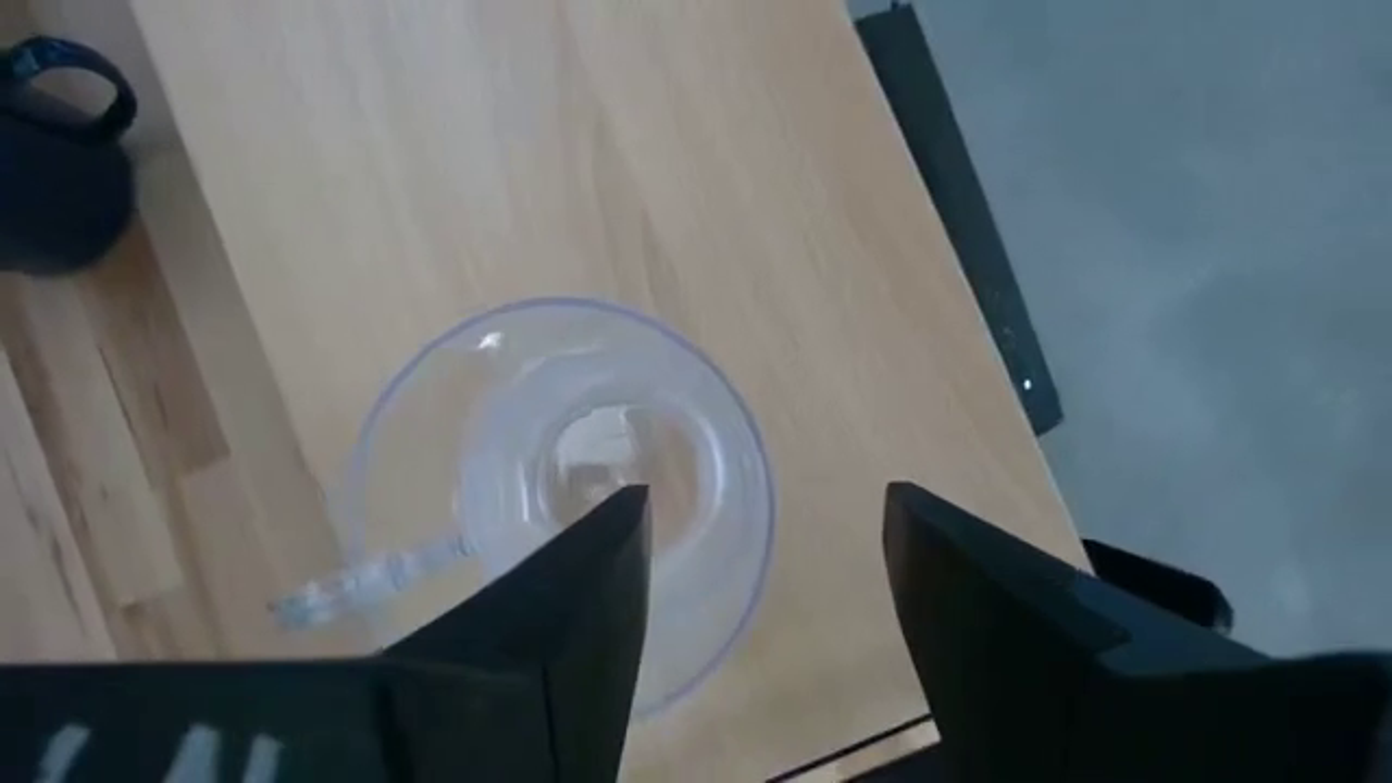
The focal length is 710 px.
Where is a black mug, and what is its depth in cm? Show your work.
Position in the image: (66, 164)
Edges: (68, 42), (68, 270)
Size in pixels = 270 - 42 = 228 px
True size ≈ 10.8 cm
Depth = focal length · true size / size in pixels = 710 · 10.8 / 228 = 33.6 cm
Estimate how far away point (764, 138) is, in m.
0.207
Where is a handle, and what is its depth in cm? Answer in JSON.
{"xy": [46, 53], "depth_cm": 29.8}
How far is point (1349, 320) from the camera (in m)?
1.159
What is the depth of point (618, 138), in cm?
20.7
